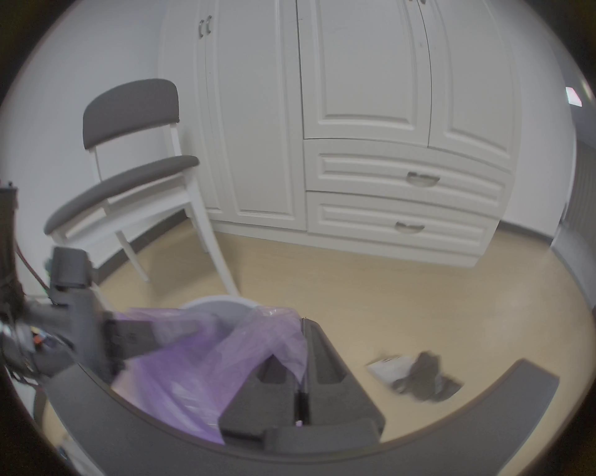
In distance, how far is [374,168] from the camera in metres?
0.461

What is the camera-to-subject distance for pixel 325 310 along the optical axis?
45.4 cm

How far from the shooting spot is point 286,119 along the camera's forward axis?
1.520ft

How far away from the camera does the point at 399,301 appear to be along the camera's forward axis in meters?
0.448

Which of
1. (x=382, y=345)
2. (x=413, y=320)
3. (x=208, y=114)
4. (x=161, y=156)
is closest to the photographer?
(x=382, y=345)

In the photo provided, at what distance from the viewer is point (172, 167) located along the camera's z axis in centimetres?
23.9

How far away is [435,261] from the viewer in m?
0.557

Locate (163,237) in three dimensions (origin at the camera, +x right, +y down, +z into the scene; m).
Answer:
(-0.908, -0.004, 0.891)

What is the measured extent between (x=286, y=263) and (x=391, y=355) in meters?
0.477

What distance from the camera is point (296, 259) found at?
0.665 meters

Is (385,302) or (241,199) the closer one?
(385,302)

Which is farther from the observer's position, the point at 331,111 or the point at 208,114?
the point at 208,114

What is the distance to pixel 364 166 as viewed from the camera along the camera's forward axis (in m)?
0.469

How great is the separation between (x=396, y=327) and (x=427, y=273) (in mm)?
305

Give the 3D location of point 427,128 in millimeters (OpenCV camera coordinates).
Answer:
(389, -329, 340)

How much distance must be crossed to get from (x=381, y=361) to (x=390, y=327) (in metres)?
0.125

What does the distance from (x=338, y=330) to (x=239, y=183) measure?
66.9 cm

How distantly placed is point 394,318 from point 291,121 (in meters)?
0.700

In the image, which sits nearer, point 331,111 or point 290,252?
point 331,111

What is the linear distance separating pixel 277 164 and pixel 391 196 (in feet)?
1.378

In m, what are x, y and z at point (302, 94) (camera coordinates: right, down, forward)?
(0.014, -0.458, 0.404)

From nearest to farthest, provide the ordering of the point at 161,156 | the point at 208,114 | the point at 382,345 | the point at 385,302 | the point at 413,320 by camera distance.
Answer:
the point at 382,345 < the point at 413,320 < the point at 385,302 < the point at 208,114 < the point at 161,156

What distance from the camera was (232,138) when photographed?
21.83 inches
